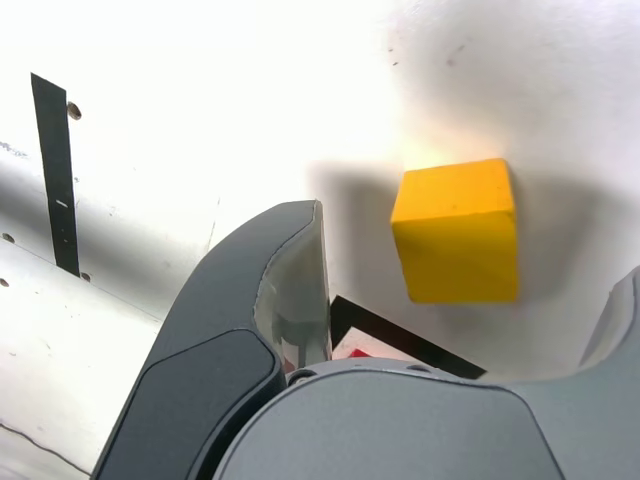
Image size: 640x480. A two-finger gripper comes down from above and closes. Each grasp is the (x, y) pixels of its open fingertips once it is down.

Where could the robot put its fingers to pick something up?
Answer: [[383, 226], [541, 209]]

